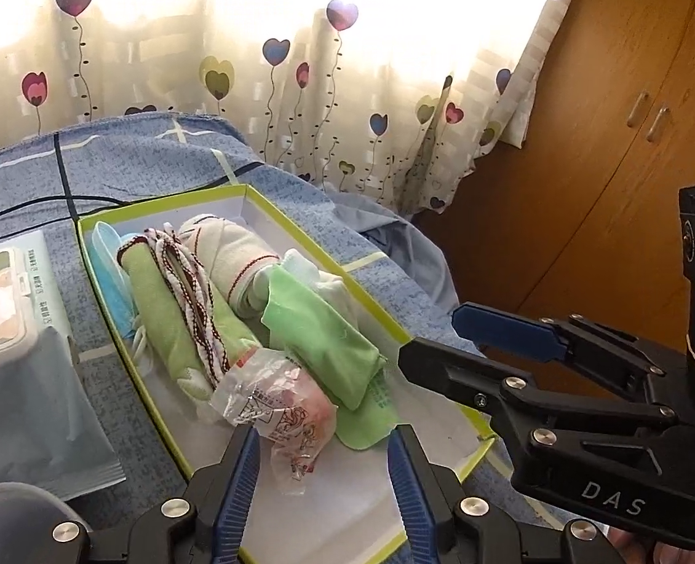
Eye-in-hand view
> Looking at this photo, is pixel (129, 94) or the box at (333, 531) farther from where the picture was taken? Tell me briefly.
That's pixel (129, 94).
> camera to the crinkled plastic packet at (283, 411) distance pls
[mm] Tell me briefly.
About 161 millimeters from the camera.
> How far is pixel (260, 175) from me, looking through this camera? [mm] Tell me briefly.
I'd say 376 millimeters.
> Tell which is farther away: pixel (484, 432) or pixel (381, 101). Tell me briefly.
My answer is pixel (381, 101).
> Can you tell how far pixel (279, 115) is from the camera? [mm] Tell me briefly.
It's about 609 millimeters away.
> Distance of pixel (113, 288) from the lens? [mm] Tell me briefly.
196 millimeters from the camera.
